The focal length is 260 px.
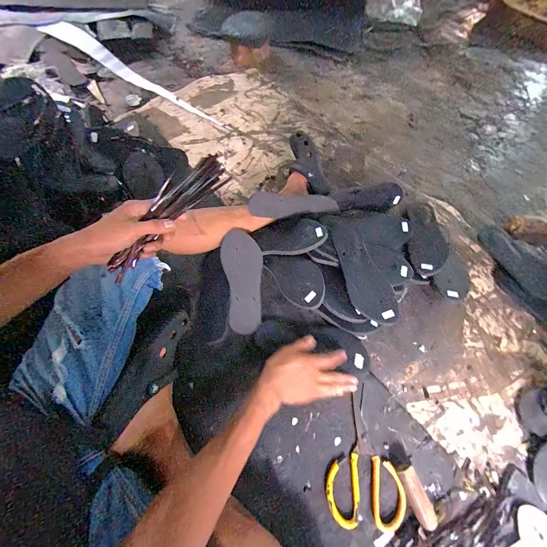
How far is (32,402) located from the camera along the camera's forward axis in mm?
385

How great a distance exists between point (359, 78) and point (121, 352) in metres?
1.305

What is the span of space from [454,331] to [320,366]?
34.8 centimetres

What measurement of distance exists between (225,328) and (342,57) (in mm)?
1223

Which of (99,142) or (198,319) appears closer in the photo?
(198,319)

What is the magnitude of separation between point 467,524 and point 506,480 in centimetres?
11.7

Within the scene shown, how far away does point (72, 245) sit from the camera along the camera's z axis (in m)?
0.358

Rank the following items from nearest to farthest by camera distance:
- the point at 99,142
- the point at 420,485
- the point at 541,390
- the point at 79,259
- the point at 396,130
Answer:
the point at 79,259 < the point at 420,485 < the point at 541,390 < the point at 99,142 < the point at 396,130

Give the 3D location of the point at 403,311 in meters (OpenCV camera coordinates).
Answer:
(0.309, 0.090, 0.623)

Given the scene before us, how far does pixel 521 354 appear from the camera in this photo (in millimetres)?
592

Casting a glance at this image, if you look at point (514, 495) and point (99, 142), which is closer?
point (514, 495)

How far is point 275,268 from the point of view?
625mm

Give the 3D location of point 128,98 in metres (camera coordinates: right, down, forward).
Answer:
(-0.507, -0.614, 0.915)

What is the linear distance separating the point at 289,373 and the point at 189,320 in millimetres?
230

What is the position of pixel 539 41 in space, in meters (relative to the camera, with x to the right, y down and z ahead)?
(1.203, -1.048, 1.182)

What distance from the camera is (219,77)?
0.975 metres

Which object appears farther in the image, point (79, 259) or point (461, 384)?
point (461, 384)

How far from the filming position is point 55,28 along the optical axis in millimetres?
1001

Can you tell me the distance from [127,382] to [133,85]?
3.409 feet

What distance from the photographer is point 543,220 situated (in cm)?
71.6

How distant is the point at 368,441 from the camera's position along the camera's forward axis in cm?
49.3

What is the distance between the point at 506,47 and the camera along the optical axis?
1201 mm

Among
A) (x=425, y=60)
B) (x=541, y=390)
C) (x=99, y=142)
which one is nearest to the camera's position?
(x=541, y=390)
